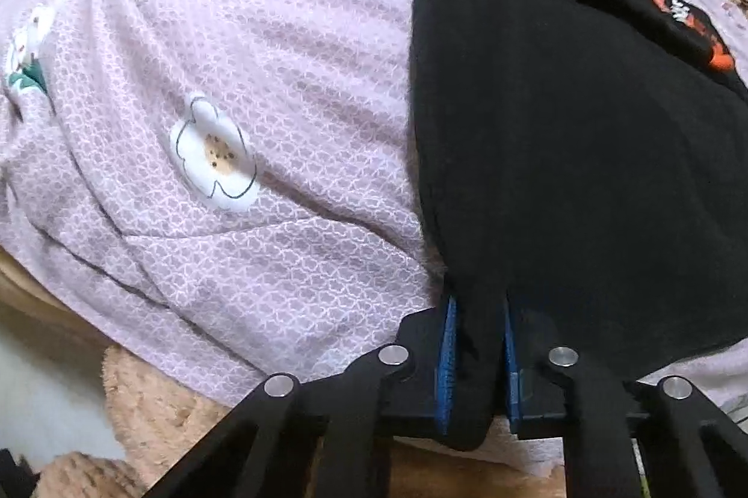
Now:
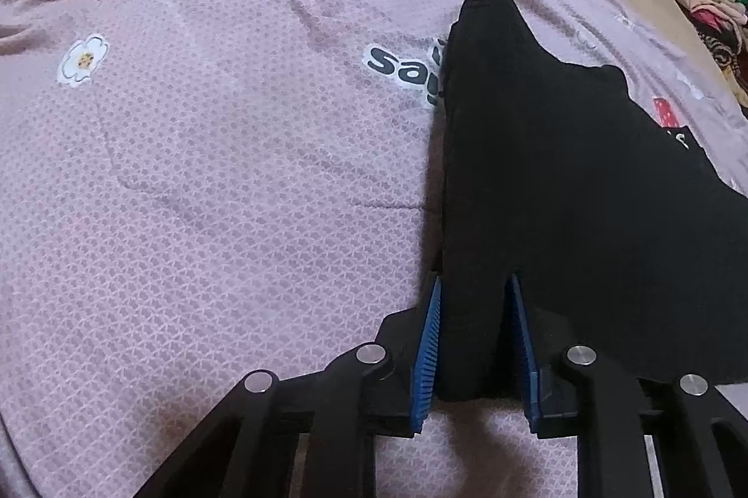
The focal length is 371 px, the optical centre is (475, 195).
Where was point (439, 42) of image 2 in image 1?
out of view
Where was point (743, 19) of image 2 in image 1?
out of view
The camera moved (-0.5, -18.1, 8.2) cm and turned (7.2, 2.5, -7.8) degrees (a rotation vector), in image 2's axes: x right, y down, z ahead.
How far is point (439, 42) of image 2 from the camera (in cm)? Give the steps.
Same point in image 1: out of view, so can't triangulate
Depth by eye ≈ 21.5 cm
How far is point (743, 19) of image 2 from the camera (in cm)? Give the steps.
Same point in image 1: out of view, so can't triangulate
Depth by eye ≈ 126.0 cm
